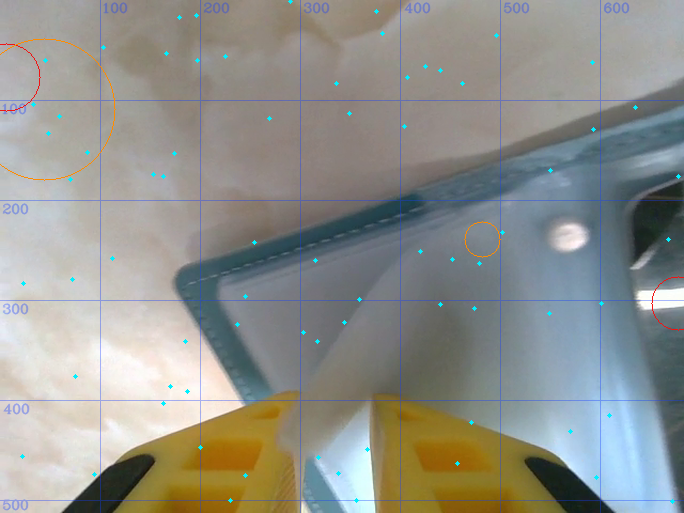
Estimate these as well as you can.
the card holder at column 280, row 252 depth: 9.1 cm
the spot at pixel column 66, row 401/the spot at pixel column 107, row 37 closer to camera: The spot at pixel column 107, row 37
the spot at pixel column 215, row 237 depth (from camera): 9.7 cm
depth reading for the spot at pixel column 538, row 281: 8.0 cm
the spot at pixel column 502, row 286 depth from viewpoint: 8.2 cm
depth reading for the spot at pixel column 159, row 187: 9.6 cm
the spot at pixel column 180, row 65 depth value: 8.2 cm
